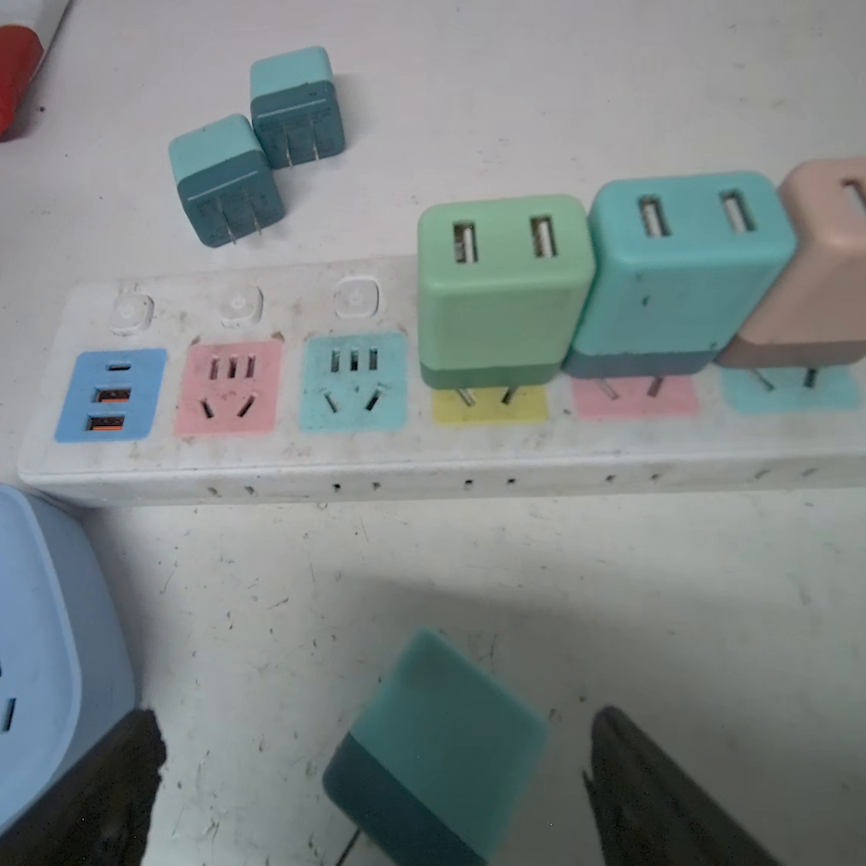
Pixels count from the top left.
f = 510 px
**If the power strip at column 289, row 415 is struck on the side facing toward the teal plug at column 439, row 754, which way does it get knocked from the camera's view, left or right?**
left

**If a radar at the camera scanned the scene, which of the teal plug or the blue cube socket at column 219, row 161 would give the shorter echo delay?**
the teal plug

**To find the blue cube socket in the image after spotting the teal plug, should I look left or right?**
left

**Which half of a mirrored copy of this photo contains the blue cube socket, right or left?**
right

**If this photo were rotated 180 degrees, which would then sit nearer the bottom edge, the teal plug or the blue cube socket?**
the blue cube socket

